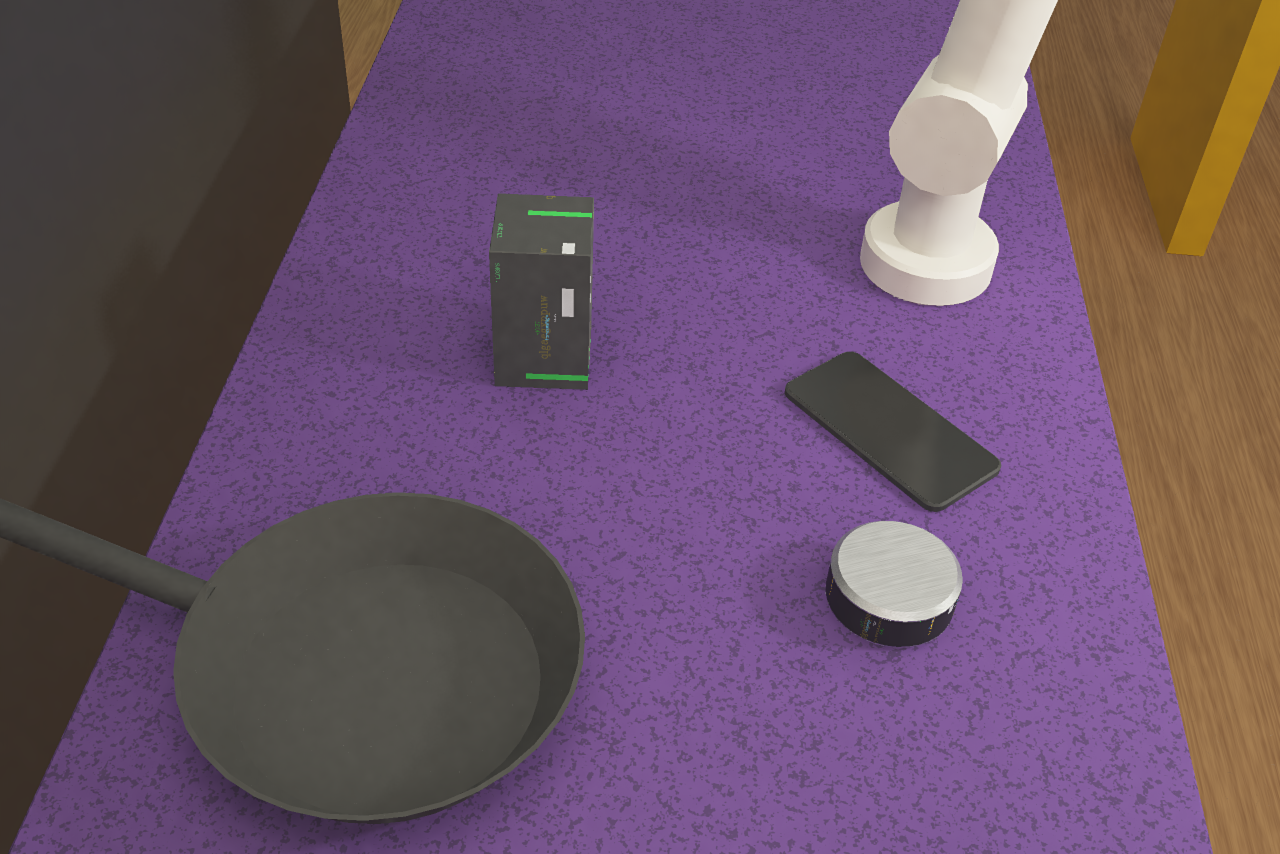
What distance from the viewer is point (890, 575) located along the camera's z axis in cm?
88.2

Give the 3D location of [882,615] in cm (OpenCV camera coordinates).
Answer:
(15.2, 11.8, 86.2)

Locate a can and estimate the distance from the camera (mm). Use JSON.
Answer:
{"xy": [893, 584], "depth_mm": 877}

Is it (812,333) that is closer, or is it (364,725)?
(364,725)

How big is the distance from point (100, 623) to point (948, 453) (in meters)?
0.710

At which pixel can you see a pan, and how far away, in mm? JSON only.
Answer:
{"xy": [360, 650], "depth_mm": 860}

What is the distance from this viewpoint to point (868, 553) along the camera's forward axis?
895 millimetres

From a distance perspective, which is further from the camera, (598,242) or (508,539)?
(598,242)

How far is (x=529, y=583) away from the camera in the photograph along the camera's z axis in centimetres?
87.9

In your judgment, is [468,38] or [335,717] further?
[468,38]

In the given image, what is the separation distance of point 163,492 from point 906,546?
71.6 centimetres

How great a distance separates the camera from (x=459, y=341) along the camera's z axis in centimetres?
108.4

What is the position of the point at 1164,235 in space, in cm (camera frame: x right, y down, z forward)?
(105.5, -38.5, 276.5)

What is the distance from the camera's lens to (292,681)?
0.841 m

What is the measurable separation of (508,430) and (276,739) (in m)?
0.297

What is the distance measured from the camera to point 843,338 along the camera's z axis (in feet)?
3.631

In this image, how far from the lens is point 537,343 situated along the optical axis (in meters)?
1.017

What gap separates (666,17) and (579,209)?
1.863ft

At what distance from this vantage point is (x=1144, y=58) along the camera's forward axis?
3329mm
